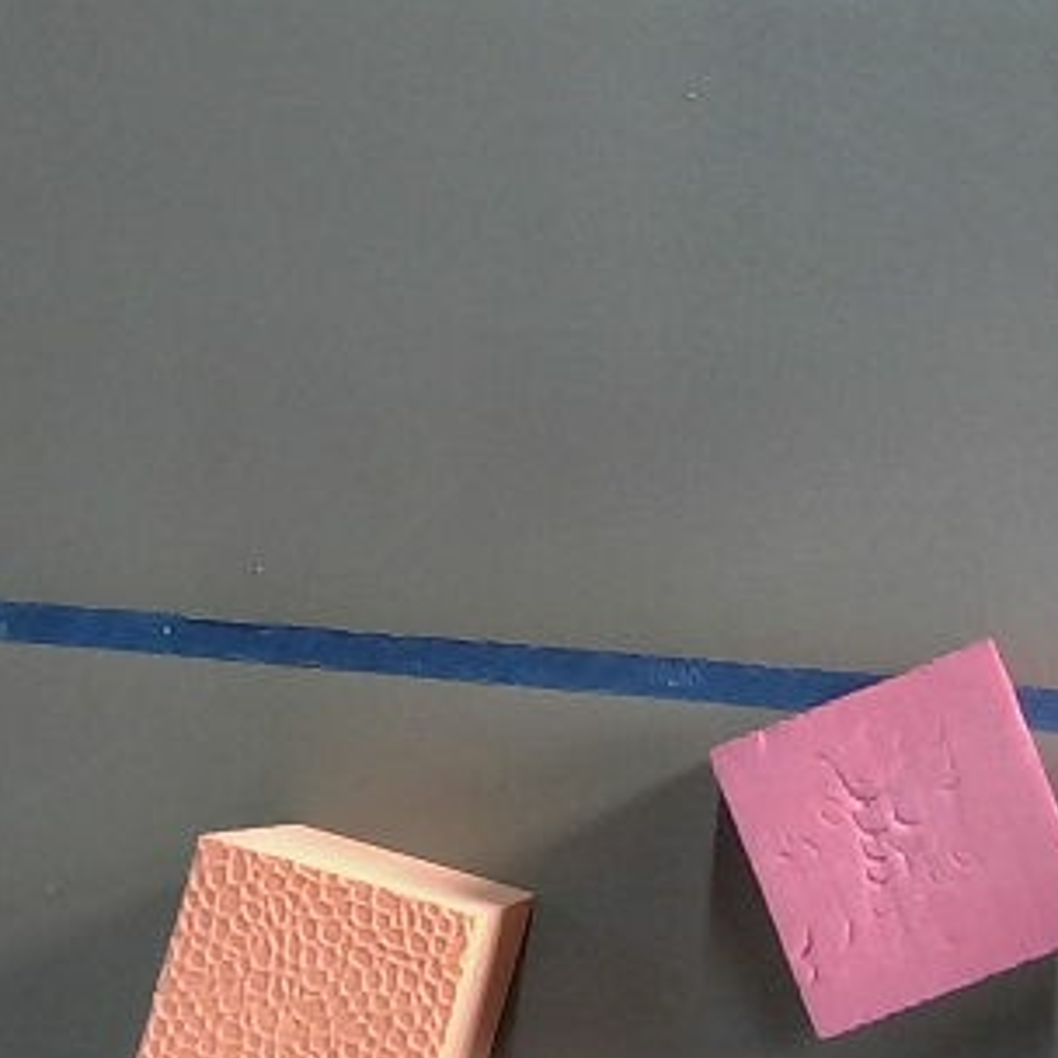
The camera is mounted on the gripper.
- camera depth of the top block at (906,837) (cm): 31.3
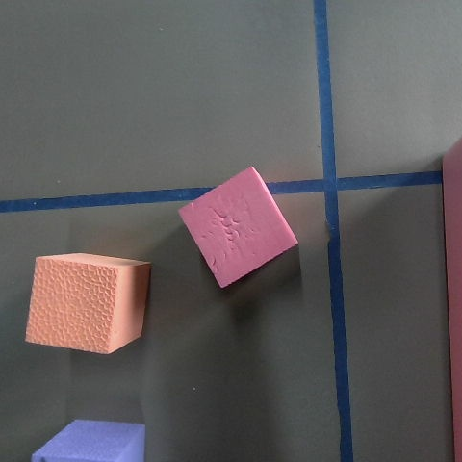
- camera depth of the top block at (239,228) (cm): 30.1
